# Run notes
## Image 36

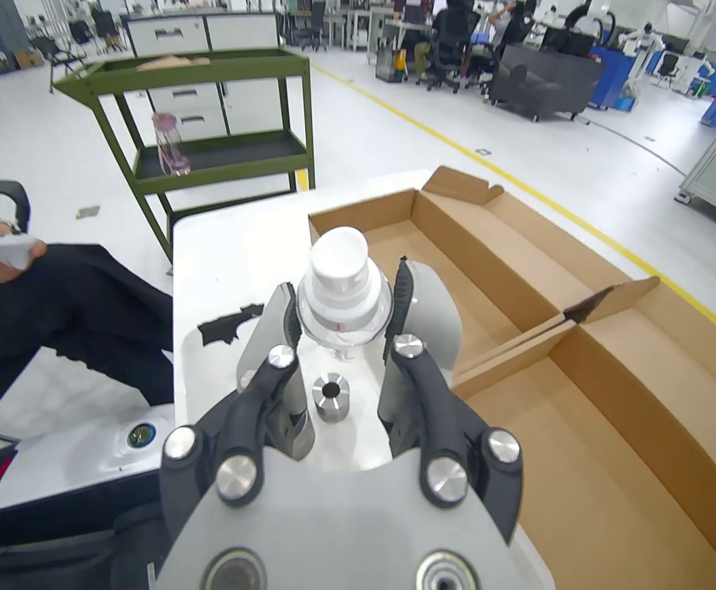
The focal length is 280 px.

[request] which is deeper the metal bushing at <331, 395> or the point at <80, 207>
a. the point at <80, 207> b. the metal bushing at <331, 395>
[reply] a
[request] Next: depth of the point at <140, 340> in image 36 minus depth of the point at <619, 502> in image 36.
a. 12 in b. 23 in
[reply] a
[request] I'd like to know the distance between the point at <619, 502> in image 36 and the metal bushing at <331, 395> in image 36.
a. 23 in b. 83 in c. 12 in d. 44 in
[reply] c
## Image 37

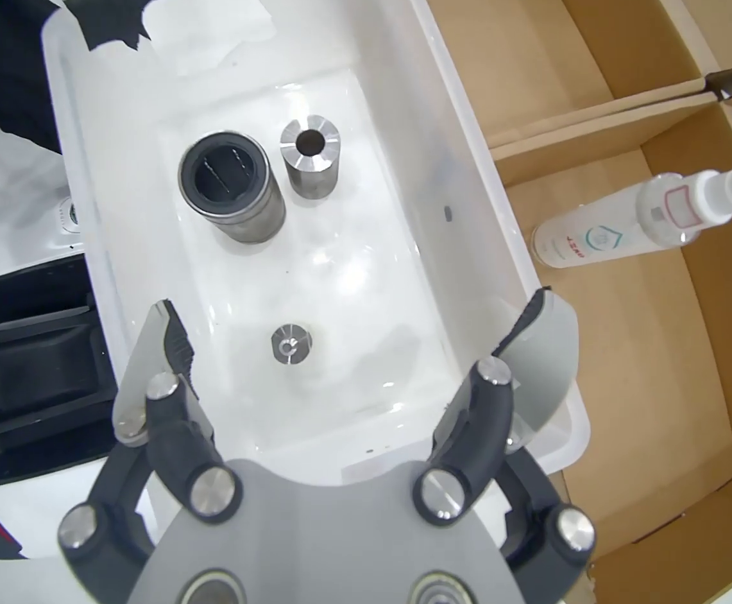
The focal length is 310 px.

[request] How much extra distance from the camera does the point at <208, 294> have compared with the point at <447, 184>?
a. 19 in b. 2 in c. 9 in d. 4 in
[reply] b
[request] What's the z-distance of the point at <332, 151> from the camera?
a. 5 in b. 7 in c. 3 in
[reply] b
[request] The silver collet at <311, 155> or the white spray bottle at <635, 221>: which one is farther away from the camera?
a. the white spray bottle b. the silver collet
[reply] b
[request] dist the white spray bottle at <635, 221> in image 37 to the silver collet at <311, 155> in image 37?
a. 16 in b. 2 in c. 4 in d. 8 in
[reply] d
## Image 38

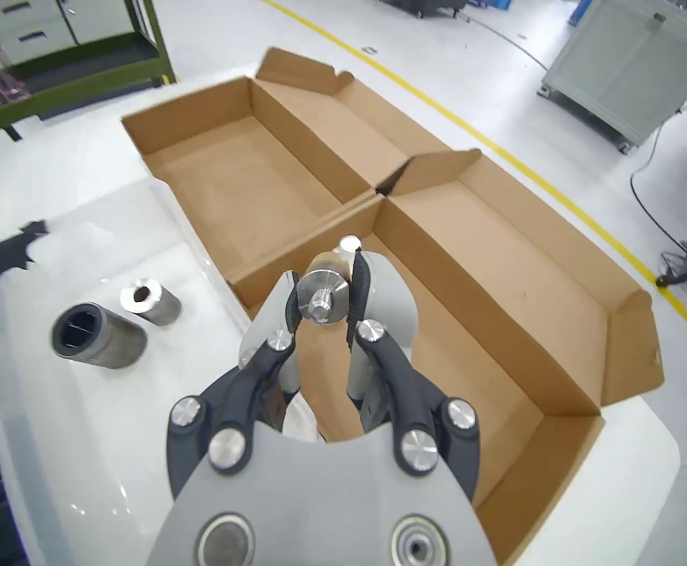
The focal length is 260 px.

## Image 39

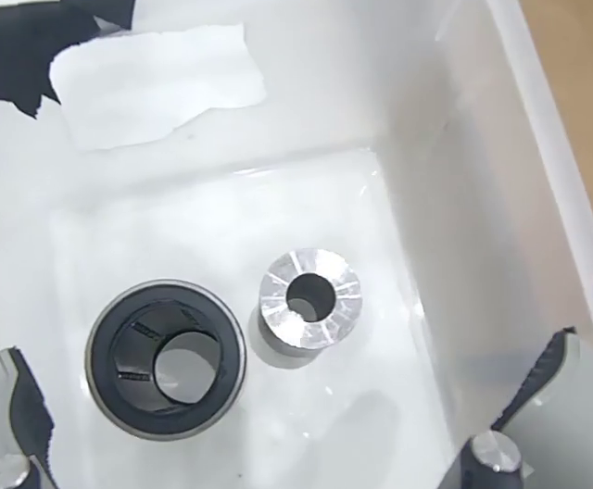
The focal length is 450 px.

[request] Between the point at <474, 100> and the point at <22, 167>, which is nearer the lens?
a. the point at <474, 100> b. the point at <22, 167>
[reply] a
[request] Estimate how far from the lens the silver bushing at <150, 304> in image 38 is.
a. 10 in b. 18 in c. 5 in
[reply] a
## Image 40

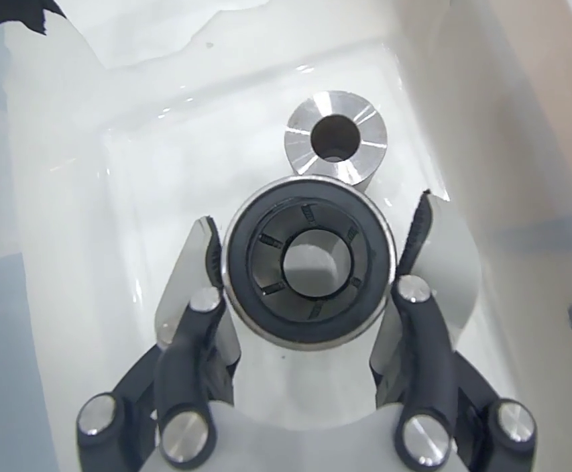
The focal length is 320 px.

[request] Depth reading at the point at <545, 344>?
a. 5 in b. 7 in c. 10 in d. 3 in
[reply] a
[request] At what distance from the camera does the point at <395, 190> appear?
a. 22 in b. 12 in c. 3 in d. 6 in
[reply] d
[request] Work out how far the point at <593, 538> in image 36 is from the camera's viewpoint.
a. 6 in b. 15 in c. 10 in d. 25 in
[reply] c
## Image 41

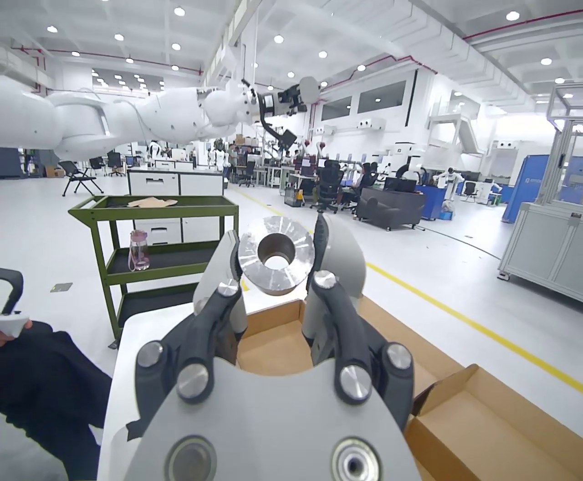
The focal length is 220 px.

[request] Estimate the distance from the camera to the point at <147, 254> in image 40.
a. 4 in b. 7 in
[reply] b
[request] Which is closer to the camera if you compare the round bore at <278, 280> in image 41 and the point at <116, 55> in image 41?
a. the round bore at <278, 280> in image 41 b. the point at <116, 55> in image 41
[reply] a
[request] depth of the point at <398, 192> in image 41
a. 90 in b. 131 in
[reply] b
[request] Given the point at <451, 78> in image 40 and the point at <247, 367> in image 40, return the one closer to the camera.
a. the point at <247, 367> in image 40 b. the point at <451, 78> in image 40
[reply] b
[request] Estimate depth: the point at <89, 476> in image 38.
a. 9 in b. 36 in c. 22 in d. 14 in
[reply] a
